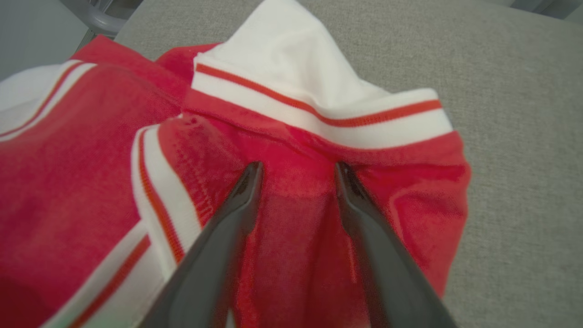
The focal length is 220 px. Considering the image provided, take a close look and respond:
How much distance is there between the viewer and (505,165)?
0.12 meters

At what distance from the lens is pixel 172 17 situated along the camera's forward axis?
0.542 feet

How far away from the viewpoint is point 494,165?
116 mm

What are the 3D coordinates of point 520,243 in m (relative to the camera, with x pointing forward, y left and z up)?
(0.104, -0.115, -0.044)

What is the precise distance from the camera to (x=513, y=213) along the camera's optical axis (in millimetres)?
108

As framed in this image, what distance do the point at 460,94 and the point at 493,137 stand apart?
3.1 centimetres

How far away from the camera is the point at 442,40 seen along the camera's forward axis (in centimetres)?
14.6

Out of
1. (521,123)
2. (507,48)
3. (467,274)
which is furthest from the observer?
(507,48)

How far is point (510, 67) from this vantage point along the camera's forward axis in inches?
5.45

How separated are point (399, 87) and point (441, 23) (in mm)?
71

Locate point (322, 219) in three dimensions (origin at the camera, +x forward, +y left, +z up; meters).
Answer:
(0.100, -0.015, -0.028)

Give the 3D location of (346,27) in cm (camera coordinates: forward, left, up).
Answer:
(15.1, -3.9, 8.9)

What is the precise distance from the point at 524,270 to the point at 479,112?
8.6 cm

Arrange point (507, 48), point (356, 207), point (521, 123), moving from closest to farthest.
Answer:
1. point (356, 207)
2. point (521, 123)
3. point (507, 48)

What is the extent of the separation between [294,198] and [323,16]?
0.428ft

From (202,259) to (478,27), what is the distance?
22.2cm

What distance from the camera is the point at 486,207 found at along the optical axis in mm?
110

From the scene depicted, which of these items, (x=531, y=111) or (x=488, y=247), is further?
(x=531, y=111)

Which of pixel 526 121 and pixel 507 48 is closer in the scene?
pixel 526 121

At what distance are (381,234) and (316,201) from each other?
3.7 cm

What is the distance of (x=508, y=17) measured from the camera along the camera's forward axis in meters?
0.16

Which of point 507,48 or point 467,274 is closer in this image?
point 467,274

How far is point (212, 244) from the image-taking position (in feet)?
0.21
